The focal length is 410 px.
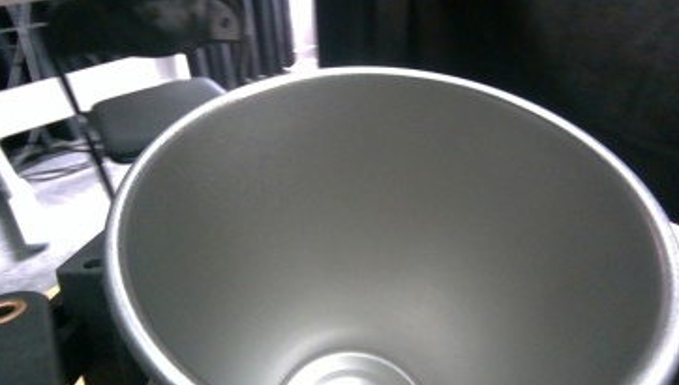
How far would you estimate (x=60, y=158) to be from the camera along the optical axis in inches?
69.98

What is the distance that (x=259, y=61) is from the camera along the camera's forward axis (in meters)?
2.318

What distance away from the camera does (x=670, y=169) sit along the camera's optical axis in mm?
1015

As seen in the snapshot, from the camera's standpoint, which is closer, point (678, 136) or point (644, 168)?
point (678, 136)

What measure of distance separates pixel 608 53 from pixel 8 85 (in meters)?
2.002

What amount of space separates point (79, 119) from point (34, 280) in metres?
0.617

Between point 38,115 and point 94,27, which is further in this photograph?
point 38,115

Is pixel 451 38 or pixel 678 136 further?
pixel 451 38

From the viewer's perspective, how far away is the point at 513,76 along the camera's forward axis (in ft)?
4.154

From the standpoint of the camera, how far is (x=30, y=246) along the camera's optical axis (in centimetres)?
132.3

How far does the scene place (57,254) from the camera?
130.5 cm

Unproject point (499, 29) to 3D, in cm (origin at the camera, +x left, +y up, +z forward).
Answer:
(-48.4, 49.4, 124.2)

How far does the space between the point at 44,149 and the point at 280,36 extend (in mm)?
1340

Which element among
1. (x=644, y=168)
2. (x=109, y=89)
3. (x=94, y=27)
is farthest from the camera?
(x=109, y=89)

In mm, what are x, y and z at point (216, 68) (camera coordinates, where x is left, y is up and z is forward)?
(650, 654, 2130)

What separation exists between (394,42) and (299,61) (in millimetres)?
1194

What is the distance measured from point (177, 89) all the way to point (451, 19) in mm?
911

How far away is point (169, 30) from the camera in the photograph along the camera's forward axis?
94.4 centimetres

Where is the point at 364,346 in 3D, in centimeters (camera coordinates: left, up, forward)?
(-0.7, -4.6, 12.1)

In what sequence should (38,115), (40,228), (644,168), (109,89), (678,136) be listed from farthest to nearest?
1. (109,89)
2. (38,115)
3. (40,228)
4. (644,168)
5. (678,136)

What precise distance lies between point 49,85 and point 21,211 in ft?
1.552

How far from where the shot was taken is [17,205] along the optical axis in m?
1.467

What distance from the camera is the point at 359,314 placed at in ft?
0.392
